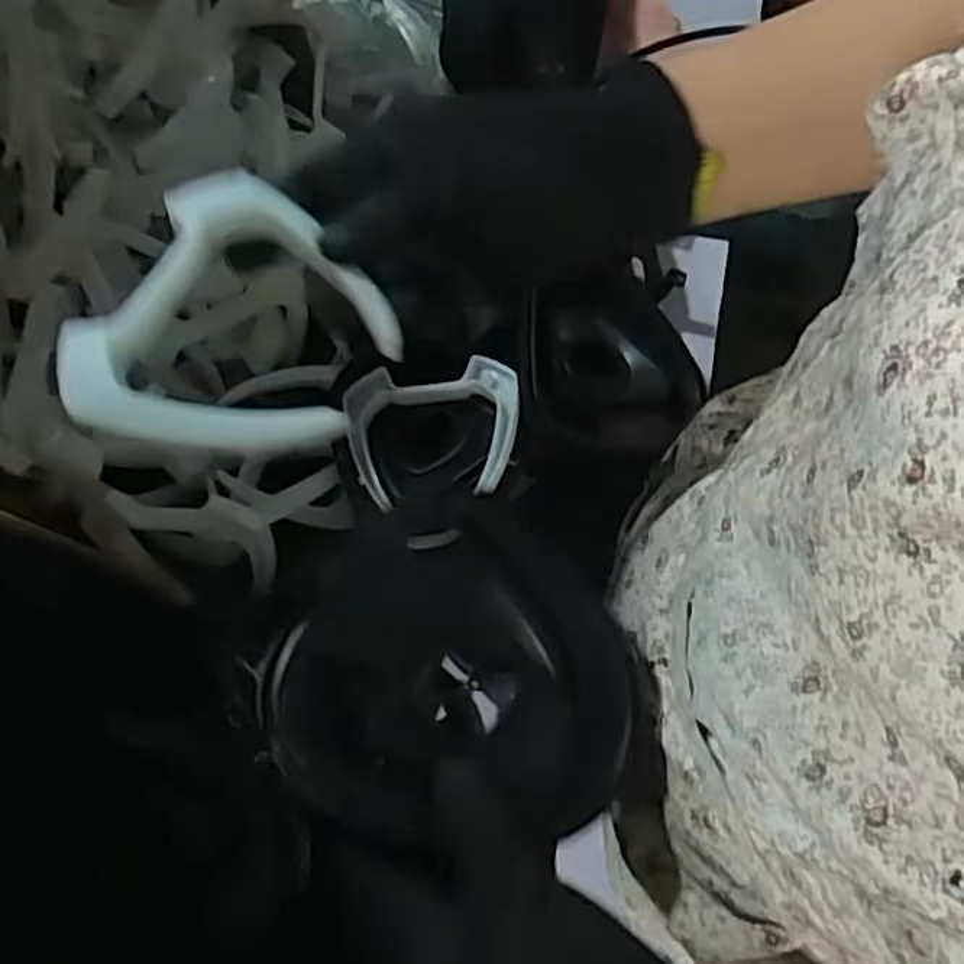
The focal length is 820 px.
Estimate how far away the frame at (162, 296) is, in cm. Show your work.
Edge pixels: (271, 184), (82, 426)
Physical span ≈ 10.7 cm
Span in the image = √((271 - 82)² + (426 - 184)²) = 307 px
Depth = focal length · physical span / span in the image = 820 · 10.7 / 307 = 28.6 cm
